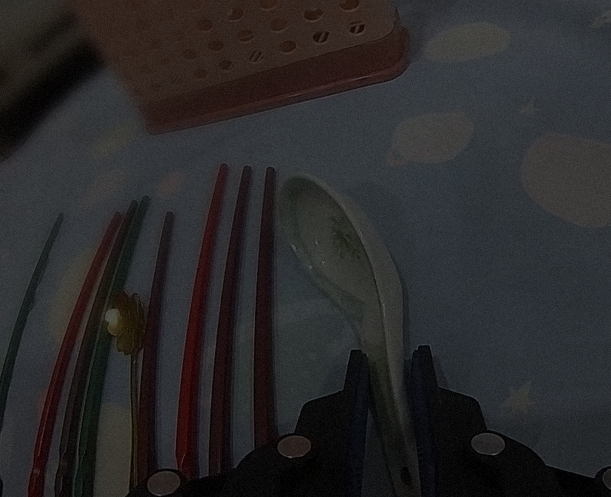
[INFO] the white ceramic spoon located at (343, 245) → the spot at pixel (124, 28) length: 7.5 in
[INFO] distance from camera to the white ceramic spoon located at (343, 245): 6.0 in
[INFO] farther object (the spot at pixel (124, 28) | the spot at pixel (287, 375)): The spot at pixel (124, 28)
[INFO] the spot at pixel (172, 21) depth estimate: 8.0 in
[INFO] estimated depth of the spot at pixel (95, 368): 6.9 in
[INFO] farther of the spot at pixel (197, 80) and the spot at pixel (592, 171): The spot at pixel (197, 80)
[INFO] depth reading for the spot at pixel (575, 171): 5.4 in
